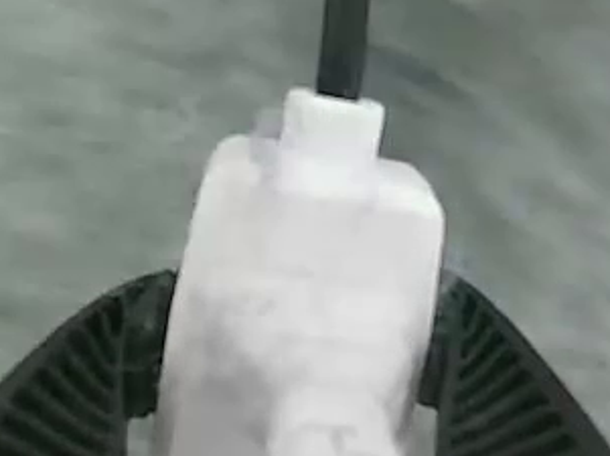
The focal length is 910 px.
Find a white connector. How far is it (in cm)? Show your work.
Pixel: (302, 307)
Edge pixels: (171, 314), (424, 351)
Span in pixels = √((424 − 171)² + (351 − 314)²) = 256 px
Physical span ≈ 3.2 cm
Depth = focal length × physical span / span in pixels = 910 × 3.2 / 256 = 11.4 cm
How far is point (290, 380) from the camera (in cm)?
11.1
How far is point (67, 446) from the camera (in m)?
0.09
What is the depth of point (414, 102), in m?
0.19
